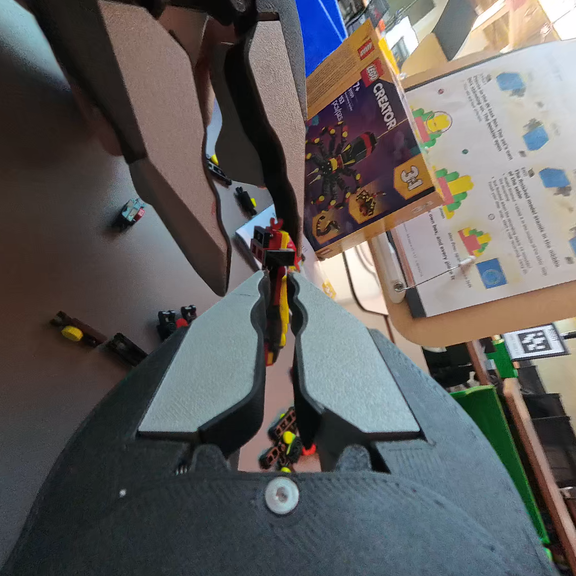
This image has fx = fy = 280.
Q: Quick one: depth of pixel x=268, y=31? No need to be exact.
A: 0.12 meters
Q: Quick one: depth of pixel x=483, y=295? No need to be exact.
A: 0.33 meters
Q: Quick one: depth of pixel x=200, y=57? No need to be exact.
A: 0.14 meters
